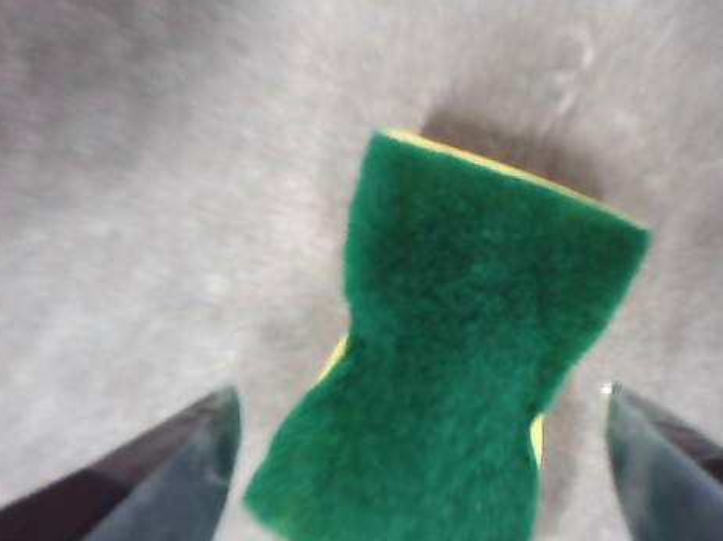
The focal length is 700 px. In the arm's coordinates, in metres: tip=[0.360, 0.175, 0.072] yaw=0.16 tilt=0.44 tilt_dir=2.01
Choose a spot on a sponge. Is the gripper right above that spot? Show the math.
Sponge: at (490, 271)
Where the gripper would land: (437, 388)
Error right in the image ≈ 0.012 m
Error up in the image ≈ 0.026 m
Image right, in the arm's axes = (cos(yaw), sin(yaw)) = (cos(0.16), sin(0.16)) = (0.987, 0.159)
Image up, in the arm's axes = (-sin(yaw), cos(yaw)) = (-0.159, 0.987)
Move = error right × image right + error up × image up = 0.012 × (0.987, 0.159) + 0.026 × (-0.159, 0.987) = (0.008, 0.028) m
New position = tip + move = (0.360, 0.175) + (0.008, 0.028) = (0.368, 0.203) m
Distance to move = √(0.008² + 0.028²) = 0.029 m
Lined up (within 0.02 m)? 0.029 ≥ 0.02, so no
